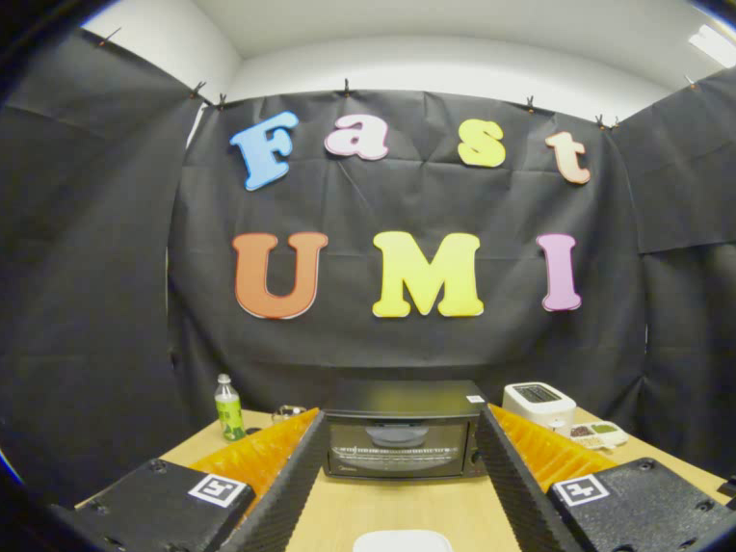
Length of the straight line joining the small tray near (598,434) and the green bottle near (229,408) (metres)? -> Around 0.921 m
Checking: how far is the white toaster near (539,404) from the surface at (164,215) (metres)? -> Around 1.267 m
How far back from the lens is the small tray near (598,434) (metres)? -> Around 0.518 m
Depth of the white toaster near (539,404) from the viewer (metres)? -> Around 0.546 m
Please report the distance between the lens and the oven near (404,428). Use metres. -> Around 0.479 m
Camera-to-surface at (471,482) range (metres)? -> Around 0.469 m
